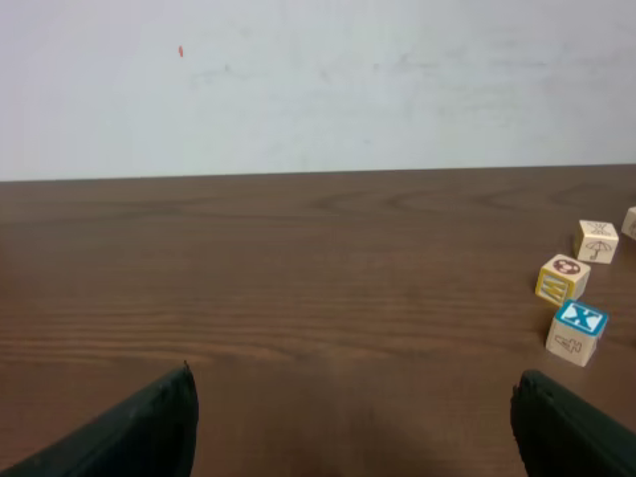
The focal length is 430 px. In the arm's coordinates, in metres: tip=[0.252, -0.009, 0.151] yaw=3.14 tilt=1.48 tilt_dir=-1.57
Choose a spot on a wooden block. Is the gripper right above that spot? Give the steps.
Wooden block: pixel (562, 277)
Going straight down, the gripper lands: below the image
Error right in the image ≈ 0.166 m
Error up in the image ≈ 0.215 m
Image right, in the arm's axes = (cos(yaw), sin(yaw)) = (cos(3.14), sin(3.14)) = (-1.000, 0.002)
Image up, in the arm's axes = (-sin(yaw), cos(yaw)) = (-0.002, -1.000)
Move = error right * image right + error up * image up = 0.166 * (-1.000, 0.002) + 0.215 * (-0.002, -1.000) = (-0.166, -0.215) m
New position = tip + move = (0.252, -0.009) + (-0.166, -0.215) = (0.086, -0.224) m
Length of the move = sqrt((-0.166)^2 + (-0.215)^2) = 0.272 m
Lined up (within 0.02 m)? 0.272 >= 0.02, so no
